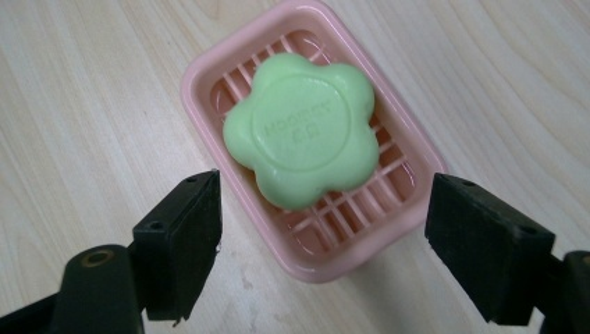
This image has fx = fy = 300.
In this photo, of the green flower-shaped soap at (304, 130) and the pink slatted soap dish at (409, 188), the one closer to the camera is the green flower-shaped soap.
The straight-line distance between the pink slatted soap dish at (409, 188) and the green flower-shaped soap at (304, 130) is 63 millimeters.
Measured from the camera, point (383, 221) is 136 millimeters away.
